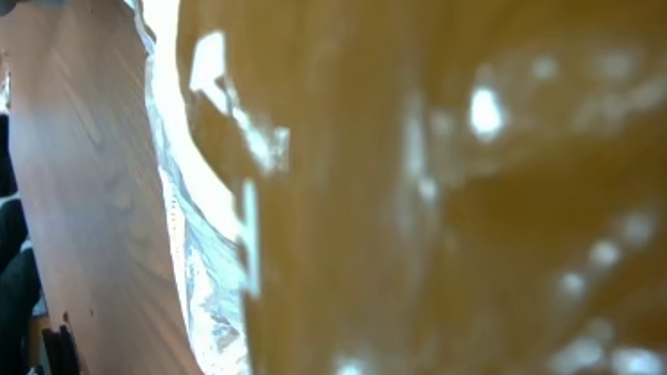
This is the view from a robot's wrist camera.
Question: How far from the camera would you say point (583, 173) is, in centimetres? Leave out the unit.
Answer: 7.4

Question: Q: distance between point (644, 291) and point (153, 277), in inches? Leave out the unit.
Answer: 10.7

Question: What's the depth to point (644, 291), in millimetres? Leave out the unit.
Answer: 72

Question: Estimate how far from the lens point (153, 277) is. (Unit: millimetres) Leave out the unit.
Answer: 308

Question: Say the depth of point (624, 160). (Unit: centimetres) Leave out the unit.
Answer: 7.1

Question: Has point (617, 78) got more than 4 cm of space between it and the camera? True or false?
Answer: true

